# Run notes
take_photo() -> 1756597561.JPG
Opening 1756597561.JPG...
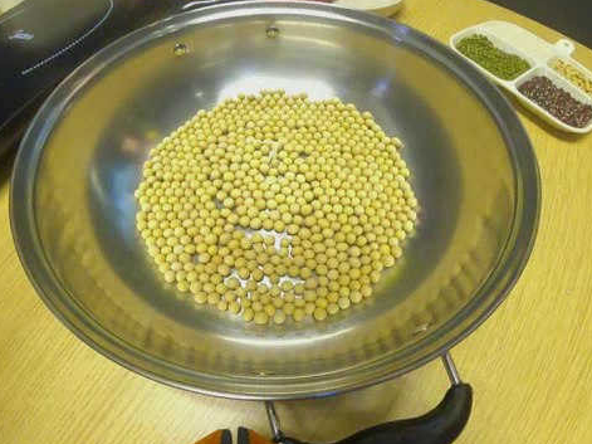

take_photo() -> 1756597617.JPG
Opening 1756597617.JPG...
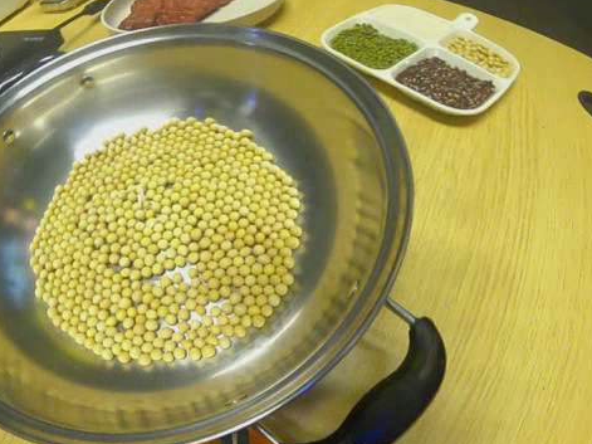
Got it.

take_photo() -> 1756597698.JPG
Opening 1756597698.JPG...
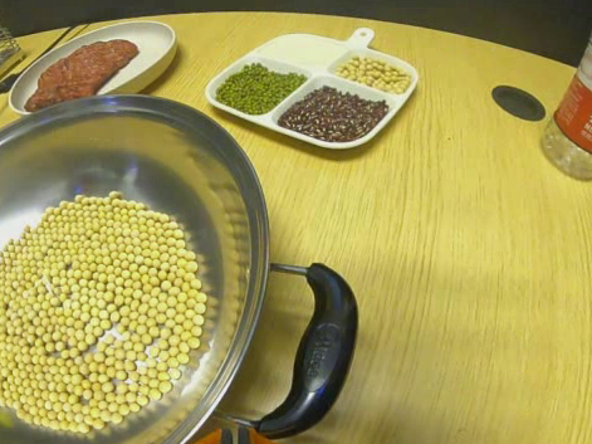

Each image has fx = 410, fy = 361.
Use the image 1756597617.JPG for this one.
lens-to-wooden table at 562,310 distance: 0.208 meters
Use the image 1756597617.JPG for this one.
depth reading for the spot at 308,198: 0.211 meters
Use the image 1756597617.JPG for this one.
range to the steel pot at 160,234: 0.208 meters
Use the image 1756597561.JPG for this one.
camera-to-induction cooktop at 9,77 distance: 0.259 meters
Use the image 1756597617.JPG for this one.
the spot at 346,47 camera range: 0.330 meters
